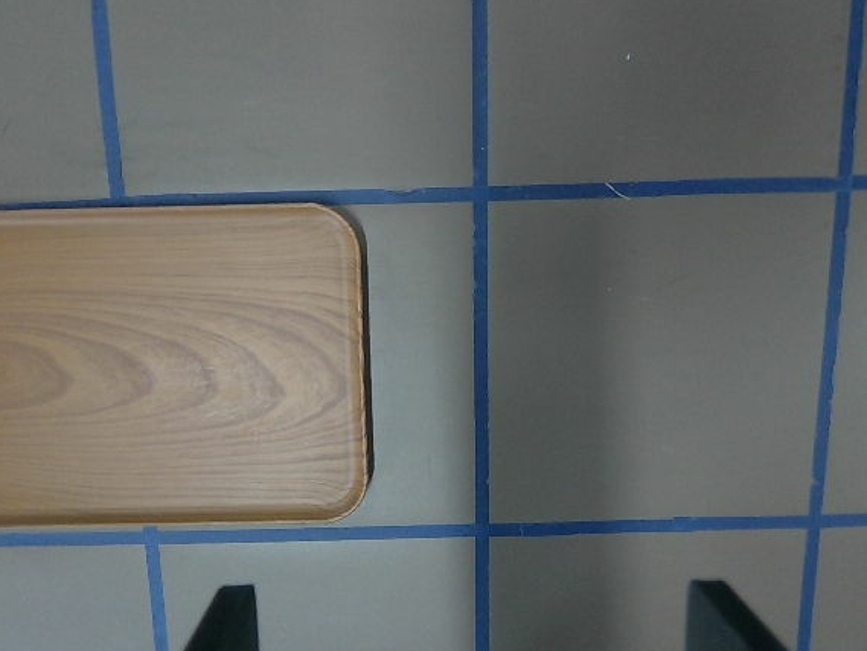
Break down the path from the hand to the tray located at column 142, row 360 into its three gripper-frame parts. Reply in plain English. It needs 20.1 cm left, 1.3 cm up and 33.5 cm forward.
